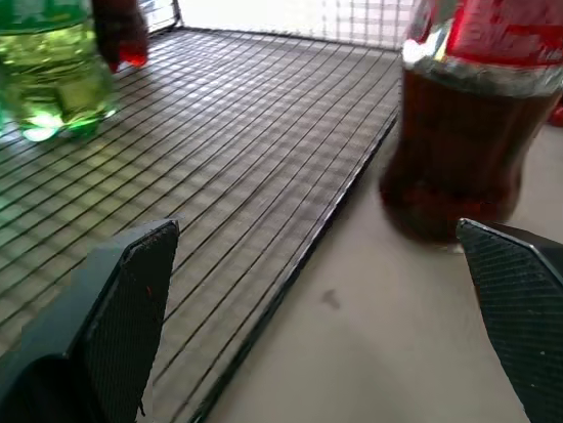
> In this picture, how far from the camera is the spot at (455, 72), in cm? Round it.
13 centimetres
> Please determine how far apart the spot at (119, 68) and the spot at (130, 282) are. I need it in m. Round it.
0.30 metres
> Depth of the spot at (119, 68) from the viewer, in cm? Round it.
32 centimetres
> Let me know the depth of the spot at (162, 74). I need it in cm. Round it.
32 centimetres
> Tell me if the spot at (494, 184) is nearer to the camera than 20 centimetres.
yes
